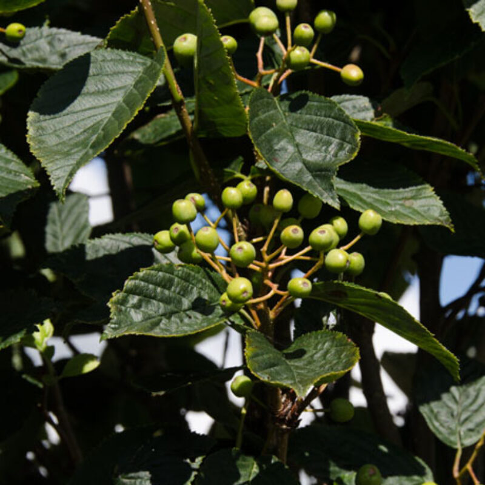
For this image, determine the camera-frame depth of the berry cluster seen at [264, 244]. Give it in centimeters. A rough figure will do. The berry cluster seen at [264, 244] sits about 44 centimeters away.
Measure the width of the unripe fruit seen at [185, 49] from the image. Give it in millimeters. It measures about 8 millimeters.
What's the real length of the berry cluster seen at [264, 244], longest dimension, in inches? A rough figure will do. I make the berry cluster seen at [264, 244] about 3 inches.
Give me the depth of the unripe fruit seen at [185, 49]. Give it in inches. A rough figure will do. The depth is 17 inches.
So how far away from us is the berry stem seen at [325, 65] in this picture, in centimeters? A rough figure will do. Approximately 44 centimeters.
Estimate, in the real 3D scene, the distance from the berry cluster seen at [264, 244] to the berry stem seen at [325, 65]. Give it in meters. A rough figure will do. I get 0.07 meters.
